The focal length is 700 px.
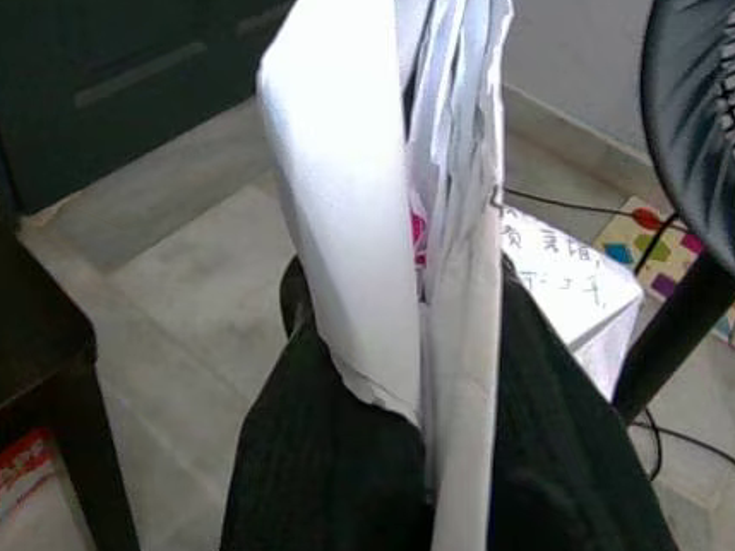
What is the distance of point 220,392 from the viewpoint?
866mm

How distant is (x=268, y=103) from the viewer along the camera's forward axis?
0.06m

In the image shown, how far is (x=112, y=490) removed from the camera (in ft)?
1.88

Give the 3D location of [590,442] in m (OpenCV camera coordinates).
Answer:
(0.019, 0.014, 0.062)

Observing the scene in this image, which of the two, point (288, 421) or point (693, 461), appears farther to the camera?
point (693, 461)

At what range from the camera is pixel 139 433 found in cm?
82.0

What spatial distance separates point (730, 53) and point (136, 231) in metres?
0.84

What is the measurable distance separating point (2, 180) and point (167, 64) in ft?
0.94

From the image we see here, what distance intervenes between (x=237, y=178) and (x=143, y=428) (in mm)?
419

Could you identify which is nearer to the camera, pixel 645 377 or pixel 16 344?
pixel 16 344

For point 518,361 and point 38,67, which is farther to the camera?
point 38,67

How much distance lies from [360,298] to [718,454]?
983mm

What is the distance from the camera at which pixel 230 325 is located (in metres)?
0.92

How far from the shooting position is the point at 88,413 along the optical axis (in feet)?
1.52

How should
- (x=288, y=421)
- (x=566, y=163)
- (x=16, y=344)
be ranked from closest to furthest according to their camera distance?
(x=288, y=421) < (x=16, y=344) < (x=566, y=163)

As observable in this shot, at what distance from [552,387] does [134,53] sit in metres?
1.01

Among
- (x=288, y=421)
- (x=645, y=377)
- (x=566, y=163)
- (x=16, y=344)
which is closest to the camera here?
(x=288, y=421)

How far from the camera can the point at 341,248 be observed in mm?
62

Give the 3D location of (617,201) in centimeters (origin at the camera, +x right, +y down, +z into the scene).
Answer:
(41.9, -12.6, 118.5)

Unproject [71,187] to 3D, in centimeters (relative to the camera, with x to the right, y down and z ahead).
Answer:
(-43.5, -12.9, 100.2)

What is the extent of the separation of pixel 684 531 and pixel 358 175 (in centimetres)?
91.9

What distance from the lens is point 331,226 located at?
6.1 cm

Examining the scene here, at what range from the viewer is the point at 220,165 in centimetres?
108.7
